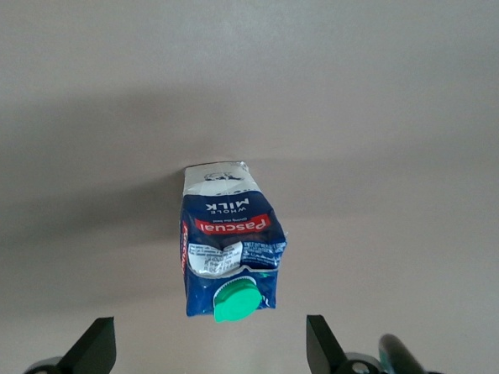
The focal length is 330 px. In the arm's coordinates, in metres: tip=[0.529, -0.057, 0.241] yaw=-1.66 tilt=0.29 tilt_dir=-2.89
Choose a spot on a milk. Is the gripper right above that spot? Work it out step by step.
Milk: at (230, 252)
Going straight down, the gripper lands at: (206, 270)
Offset right in the picture ≈ 0.015 m
Offset up in the picture ≈ 0.011 m
Picture right, in the arm's axes = (cos(yaw), sin(yaw)) = (cos(-1.66), sin(-1.66)) = (-0.089, -0.996)
Picture up, in the arm's axes = (-sin(yaw), cos(yaw)) = (0.996, -0.089)
Move = offset right · picture right + offset up · picture up = 0.015 · (-0.089, -0.996) + 0.011 · (0.996, -0.089) = (0.010, -0.016) m
Goal = tip + move = (0.529, -0.057) + (0.010, -0.016) = (0.539, -0.073) m
Distance to move = √(0.010² + (-0.016)²) = 0.019 m
Lined up (within 0.02 m)? 0.019 < 0.02, so yes
